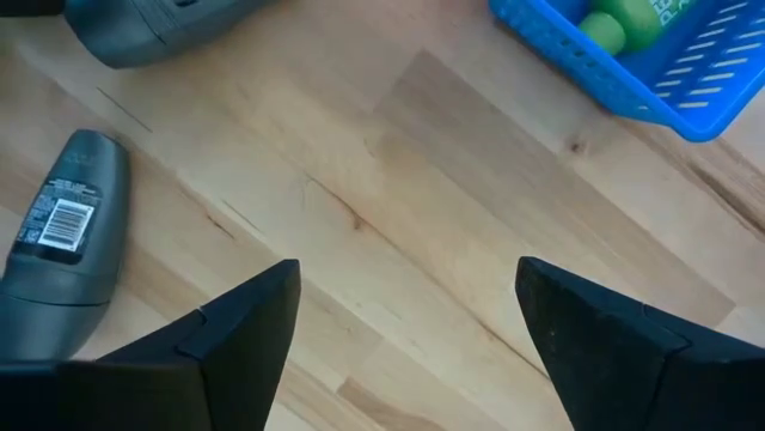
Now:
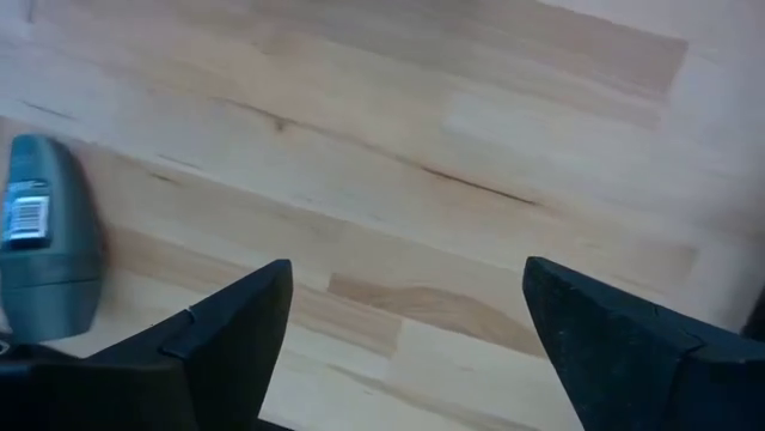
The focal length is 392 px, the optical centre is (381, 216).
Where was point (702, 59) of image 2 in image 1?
[736, 320]
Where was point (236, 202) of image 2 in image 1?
hidden
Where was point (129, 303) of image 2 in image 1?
[122, 330]
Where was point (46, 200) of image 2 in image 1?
[90, 211]
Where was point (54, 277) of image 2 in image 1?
[66, 297]
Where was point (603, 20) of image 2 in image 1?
[673, 257]
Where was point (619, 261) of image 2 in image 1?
out of view
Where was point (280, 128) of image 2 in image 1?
[357, 228]
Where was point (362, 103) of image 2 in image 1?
[444, 239]
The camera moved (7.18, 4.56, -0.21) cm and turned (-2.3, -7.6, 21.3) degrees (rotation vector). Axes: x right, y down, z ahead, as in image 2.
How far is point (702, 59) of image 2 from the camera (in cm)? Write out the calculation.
In image 1: (736, 320)
Lens distortion: small
Without the rotation = (736, 320) rotated by (2.3, 7.6, -21.3) degrees = (856, 152)
Shift in x = 856 − 702 = 154 px
Pixels from centre = 856 − 381 = 475 px
Depth = (focal length × move right − pixels from centre × move ahead) ÷ shift = (392 × 7.18 − 475 × (-0.21)) ÷ 154 = (2814.56 − (-99.75)) ÷ 154 = 2914.31 ÷ 154 = 18.9 cm
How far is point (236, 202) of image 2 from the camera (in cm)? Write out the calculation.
In image 1: hidden, so can't triangulate
Depth by eye ≈ 22.4 cm
